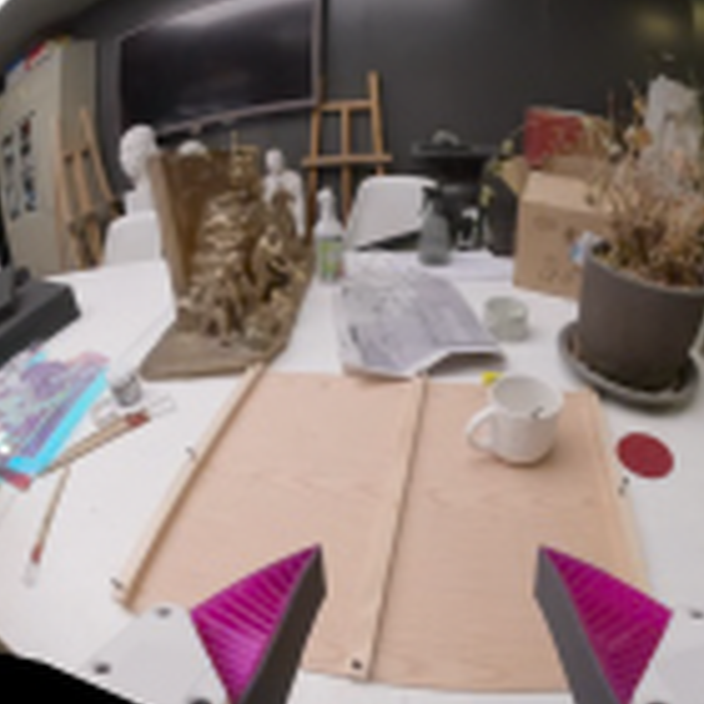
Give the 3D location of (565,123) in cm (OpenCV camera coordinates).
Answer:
(80.9, -96.0, 145.4)

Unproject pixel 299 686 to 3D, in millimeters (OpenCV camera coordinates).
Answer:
(-64, 292, 306)

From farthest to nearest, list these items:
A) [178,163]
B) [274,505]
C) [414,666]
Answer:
[178,163] > [274,505] > [414,666]

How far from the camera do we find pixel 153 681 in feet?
0.213

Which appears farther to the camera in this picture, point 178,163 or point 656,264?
point 178,163

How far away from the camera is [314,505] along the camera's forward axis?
0.493 m

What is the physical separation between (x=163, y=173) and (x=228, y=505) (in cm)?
57.6

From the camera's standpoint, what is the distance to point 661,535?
14.95 inches

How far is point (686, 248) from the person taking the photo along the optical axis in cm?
51.7

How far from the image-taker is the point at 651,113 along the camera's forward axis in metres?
1.631

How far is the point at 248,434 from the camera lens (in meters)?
0.612

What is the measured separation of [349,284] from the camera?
0.998 meters

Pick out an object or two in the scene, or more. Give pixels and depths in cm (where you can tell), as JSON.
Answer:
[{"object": "tan mat", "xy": [364, 500], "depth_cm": 49.3}, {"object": "small white cup", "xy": [515, 424], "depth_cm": 46.5}, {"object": "shiny blue-tinted packet", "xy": [47, 419]}, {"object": "dark round pot", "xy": [641, 319], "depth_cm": 52.4}]

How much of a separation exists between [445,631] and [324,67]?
2.709 metres

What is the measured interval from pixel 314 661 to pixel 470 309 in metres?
0.688

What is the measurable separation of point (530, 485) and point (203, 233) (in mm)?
739

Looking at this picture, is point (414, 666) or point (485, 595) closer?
point (414, 666)

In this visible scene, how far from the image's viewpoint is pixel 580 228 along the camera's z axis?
82.1cm
